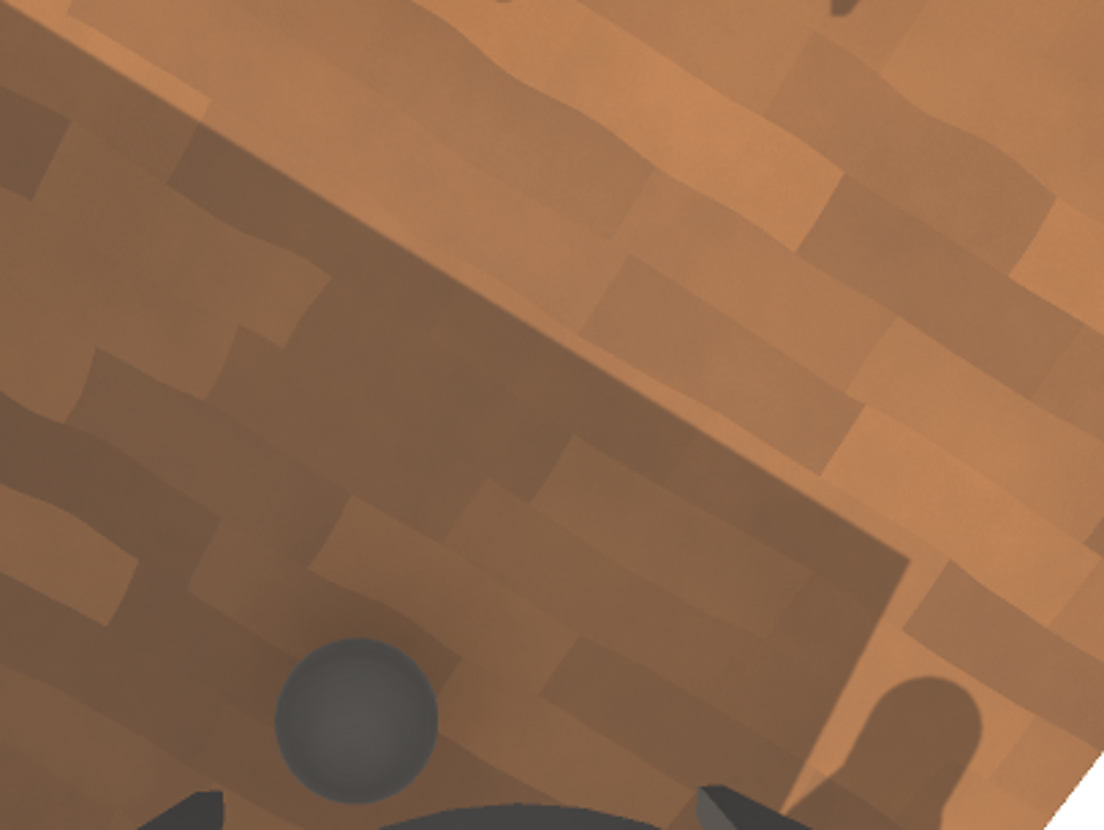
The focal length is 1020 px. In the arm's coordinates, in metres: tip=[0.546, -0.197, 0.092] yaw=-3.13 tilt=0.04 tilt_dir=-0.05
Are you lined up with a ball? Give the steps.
Ball: at (357, 722)
Where the gripper would land: (450, 605)
Gap right in the image ≈ -0.023 m
Gap up in the image ≈ -0.019 m
Image right, in the arm's axes = (cos(yaw), sin(yaw)) = (cos(-3.13), sin(-3.13)) = (-1.000, -0.012)
Image up, in the arm's axes = (-sin(yaw), cos(yaw)) = (0.012, -1.000)
Move = gap right × image right + gap up × image up = -0.023 × (-1.000, -0.012) + (-0.019) × (0.012, -1.000) = (0.023, 0.019) m
New position = tip + move = (0.546, -0.197) + (0.023, 0.019) = (0.569, -0.178) m
Distance to move = √(0.023² + 0.019²) = 0.030 m
Lined up (within 0.02 m)? 0.030 ≥ 0.02, so no
